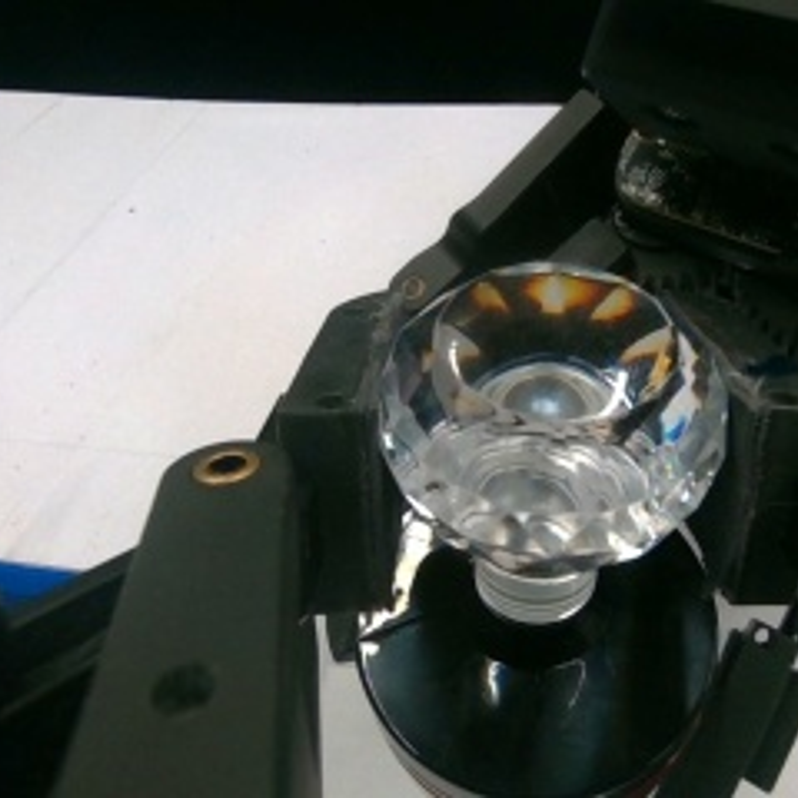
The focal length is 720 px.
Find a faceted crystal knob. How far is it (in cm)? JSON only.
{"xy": [613, 377], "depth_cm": 8.2}
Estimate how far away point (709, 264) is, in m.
0.126
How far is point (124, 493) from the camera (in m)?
0.247
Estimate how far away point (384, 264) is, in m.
0.330
